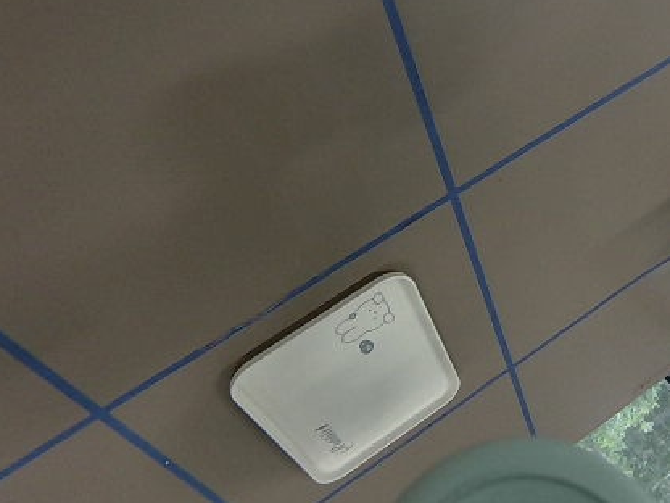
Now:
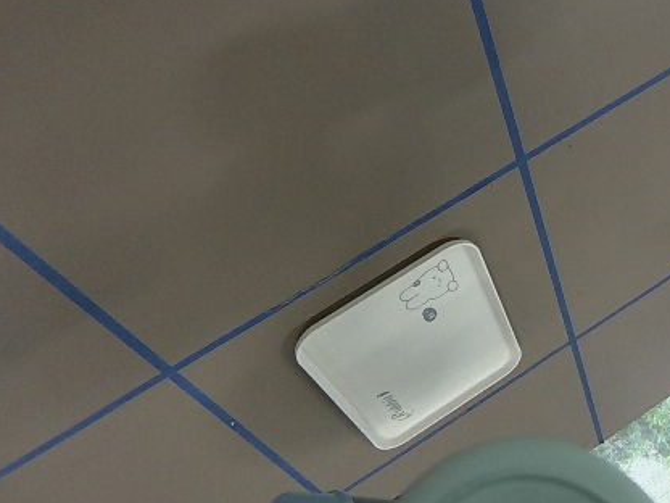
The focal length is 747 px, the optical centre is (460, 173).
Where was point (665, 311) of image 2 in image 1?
[601, 336]
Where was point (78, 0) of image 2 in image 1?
[4, 48]
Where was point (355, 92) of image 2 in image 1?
[285, 132]
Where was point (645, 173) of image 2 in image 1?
[573, 203]
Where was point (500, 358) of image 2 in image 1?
[438, 388]
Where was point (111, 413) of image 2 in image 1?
[40, 457]
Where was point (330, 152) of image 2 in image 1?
[262, 190]
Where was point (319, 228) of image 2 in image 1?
[252, 264]
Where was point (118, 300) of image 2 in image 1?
[46, 342]
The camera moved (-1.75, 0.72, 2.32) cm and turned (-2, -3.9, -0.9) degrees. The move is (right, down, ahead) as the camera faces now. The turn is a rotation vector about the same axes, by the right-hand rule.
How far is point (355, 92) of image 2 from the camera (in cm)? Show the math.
Same point in image 1: (285, 132)
Lens distortion: small
Without the rotation = (285, 132) rotated by (2, 3.9, 0.9) degrees = (338, 104)
Parallax in x = 338 - 355 = -17 px
Pixels from centre = 338 - 460 = -122 px
Depth = (focal length * move right - pixels from centre * move ahead) / parallax = (747 * (-1.75) - (-122) * 2.32) / (-17) = (-1307.25 - (-283.04)) / (-17) = -1024.21 / (-17) = 60.2 cm
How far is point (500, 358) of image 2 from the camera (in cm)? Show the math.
Same point in image 1: (438, 388)
Lens distortion: small
Without the rotation = (438, 388) rotated by (2, 3.9, 0.9) degrees = (486, 360)
Parallax in x = 486 - 500 = -14 px
Pixels from centre = 486 - 460 = 26 px
Depth = (focal length * move right - pixels from centre * move ahead) / parallax = (747 * (-1.75) - 26 * 2.32) / (-14) = (-1307.25 - 60.32) / (-14) = -1367.57 / (-14) = 97.7 cm
